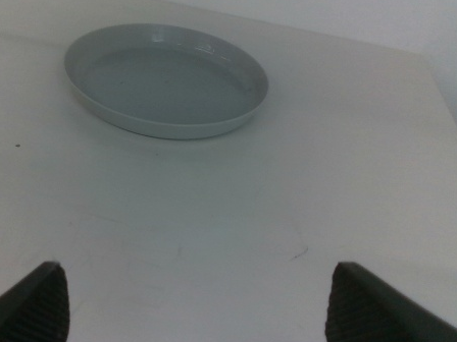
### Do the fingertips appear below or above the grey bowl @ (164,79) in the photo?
below

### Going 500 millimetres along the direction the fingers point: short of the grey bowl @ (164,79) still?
no

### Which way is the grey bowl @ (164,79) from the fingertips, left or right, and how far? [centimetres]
left 1.9 centimetres

